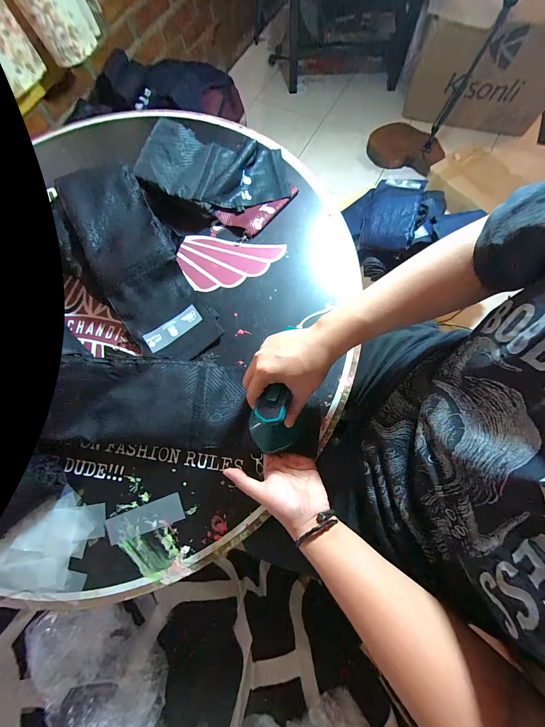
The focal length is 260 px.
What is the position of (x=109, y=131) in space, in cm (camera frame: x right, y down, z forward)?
(-40.8, -58.2, 66.3)

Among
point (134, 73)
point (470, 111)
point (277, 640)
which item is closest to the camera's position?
point (277, 640)

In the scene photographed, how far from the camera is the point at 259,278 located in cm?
50.0

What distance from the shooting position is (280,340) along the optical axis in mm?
344

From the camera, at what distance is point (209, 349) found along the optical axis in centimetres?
46.9

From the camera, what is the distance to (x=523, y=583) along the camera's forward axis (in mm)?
184

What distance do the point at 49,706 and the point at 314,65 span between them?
7.536 ft

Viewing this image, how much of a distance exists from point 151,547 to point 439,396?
45.5 centimetres

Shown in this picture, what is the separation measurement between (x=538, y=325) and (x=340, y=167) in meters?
1.387

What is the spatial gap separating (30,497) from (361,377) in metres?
0.555

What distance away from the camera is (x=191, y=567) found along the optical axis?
38.6 centimetres

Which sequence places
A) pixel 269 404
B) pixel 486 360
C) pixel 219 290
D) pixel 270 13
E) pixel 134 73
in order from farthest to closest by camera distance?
pixel 270 13
pixel 134 73
pixel 219 290
pixel 269 404
pixel 486 360

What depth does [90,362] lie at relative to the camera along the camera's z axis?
42.1cm

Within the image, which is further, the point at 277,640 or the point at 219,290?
the point at 277,640

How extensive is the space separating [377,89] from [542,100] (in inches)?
28.53

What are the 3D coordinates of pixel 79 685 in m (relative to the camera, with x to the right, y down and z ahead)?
(-0.355, 0.591, 0.485)

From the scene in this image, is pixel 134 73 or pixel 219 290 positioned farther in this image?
pixel 134 73

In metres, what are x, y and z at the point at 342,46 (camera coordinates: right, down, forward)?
(0.317, -1.425, 1.189)

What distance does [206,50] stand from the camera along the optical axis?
1.352 meters

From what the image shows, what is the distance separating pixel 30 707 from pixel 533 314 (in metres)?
1.069

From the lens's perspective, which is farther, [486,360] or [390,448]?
[390,448]

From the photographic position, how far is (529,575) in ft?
0.595

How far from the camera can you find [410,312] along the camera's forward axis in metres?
0.323
